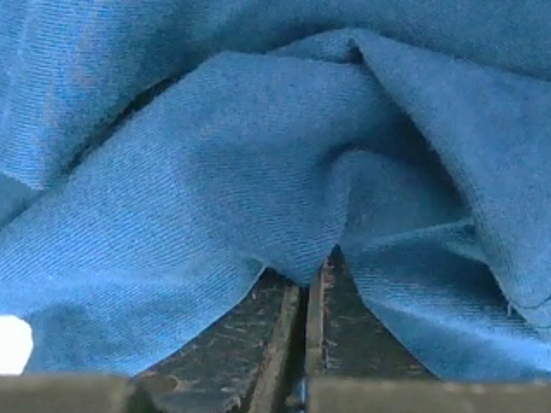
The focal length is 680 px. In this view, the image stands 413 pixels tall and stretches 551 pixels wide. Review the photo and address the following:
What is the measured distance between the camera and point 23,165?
143 millimetres

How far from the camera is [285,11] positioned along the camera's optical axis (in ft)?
0.454

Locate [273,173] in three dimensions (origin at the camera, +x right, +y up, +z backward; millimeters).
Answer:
(0, 7, -134)

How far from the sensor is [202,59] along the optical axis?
14.6cm

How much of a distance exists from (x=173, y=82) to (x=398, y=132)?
0.050 m

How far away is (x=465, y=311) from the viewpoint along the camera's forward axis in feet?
0.509

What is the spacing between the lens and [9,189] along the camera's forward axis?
0.529 feet

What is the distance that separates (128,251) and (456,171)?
0.225 ft

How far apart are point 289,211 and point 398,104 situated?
3.0 centimetres

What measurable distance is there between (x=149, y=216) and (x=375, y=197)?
0.047 metres

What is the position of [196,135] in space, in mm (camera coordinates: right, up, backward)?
(-15, 14, -132)

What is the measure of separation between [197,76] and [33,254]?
5.4 cm

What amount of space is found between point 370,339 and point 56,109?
8.2 cm

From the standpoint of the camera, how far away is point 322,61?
0.433 ft

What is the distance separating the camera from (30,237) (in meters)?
0.150

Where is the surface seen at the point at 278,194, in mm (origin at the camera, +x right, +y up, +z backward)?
(1, 3, -135)

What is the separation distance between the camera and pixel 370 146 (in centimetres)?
14.2

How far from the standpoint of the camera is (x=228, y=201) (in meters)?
0.134
